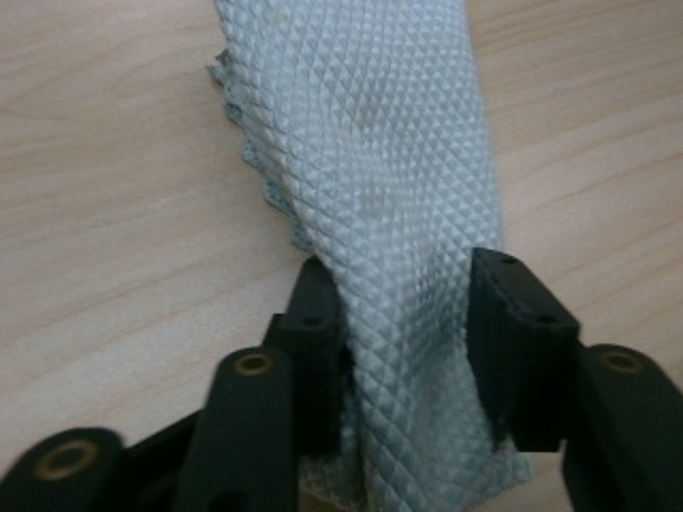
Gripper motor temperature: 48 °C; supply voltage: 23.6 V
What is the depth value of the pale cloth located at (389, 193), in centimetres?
9
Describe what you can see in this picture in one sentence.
A black two-fingered gripper is around a folded, pale blue-grey cloth with a diamond-textured surface, above a light wood-grain surface.
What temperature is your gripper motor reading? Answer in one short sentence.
My gripper motor is at 48 °C.
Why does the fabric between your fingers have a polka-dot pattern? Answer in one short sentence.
It doesn't have polka dots; it has a diamond-like texture.
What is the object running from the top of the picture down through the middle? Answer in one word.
Cloth
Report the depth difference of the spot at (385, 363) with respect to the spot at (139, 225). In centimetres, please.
-4
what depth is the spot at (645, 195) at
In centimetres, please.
13
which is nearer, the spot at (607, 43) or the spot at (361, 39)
spot at (361, 39)
